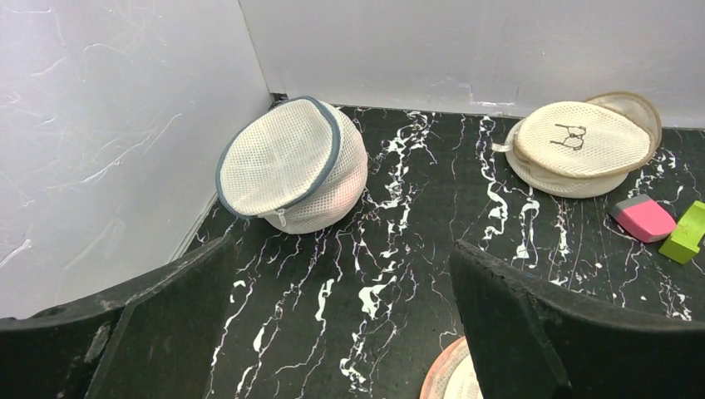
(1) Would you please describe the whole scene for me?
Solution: Whitish mesh pouches with coloured rims rest on a black surface with white marble-like veins, with pale, shiny walls behind and to the left. A pink and grey object and a bright green object sit at the right. Two dark gripper fingers reach in from the bottom of the view.
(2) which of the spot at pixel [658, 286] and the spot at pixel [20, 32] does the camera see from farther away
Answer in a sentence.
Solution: That's the spot at pixel [658, 286].
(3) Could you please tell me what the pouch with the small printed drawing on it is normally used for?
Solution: It looks like a mesh laundry bag, normally used to protect delicate garments in the wash.
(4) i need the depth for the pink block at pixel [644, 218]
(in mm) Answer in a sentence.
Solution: Its depth is about 407 millimeters.
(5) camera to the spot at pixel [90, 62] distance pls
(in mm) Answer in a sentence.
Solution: The spot at pixel [90, 62] sits about 363 millimeters away.
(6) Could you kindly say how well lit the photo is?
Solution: Brightly and clearly lit
